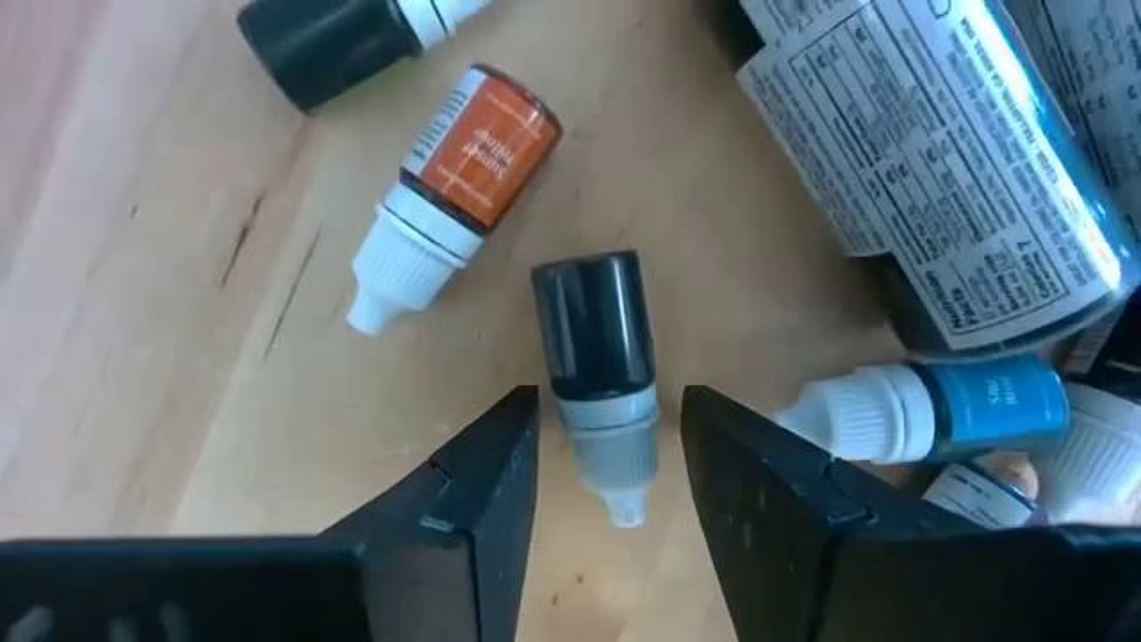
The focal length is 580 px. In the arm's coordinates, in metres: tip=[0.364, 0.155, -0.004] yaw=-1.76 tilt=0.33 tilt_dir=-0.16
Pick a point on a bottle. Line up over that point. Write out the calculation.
Bottle: pixel (489, 139)
Spot straight below the gripper: (624, 419)
Gap right in the image ≈ -0.023 m
Gap up in the image ≈ 0.047 m
Image right, in the arm's axes = (cos(yaw), sin(yaw)) = (cos(-1.76), sin(-1.76)) = (-0.188, -0.982)
Image up, in the arm's axes = (-sin(yaw), cos(yaw)) = (0.982, -0.188)
Move = gap right × image right + gap up × image up = -0.023 × (-0.188, -0.982) + 0.047 × (0.982, -0.188) = (0.050, 0.014) m
Goal = tip + move = (0.364, 0.155) + (0.050, 0.014) = (0.414, 0.169) m
Length of the move = √(0.050² + 0.014²) = 0.052 m
Lined up already (within 0.02 m)? 0.052 ≥ 0.02, so no
